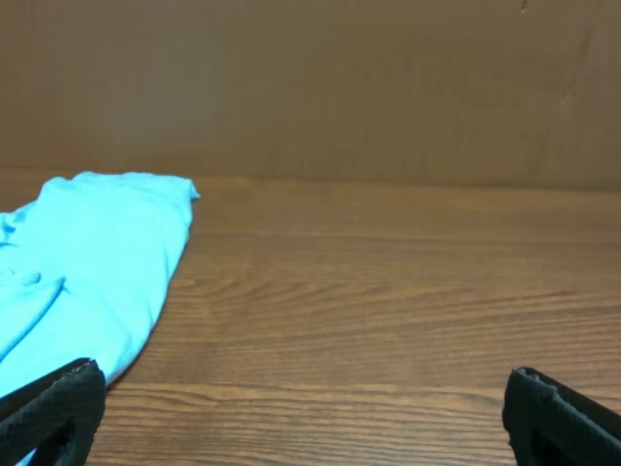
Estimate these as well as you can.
point [242, 321] depth value: 35 cm
extra camera distance point [102, 78] compared to point [3, 355]: 24 cm
point [325, 42] distance to camera: 51 cm
point [102, 78] to point [242, 321] dist: 38 cm
depth of point [285, 297]: 38 cm
lens-to-point [263, 333] distance: 34 cm
point [304, 339] depth (from camera): 34 cm
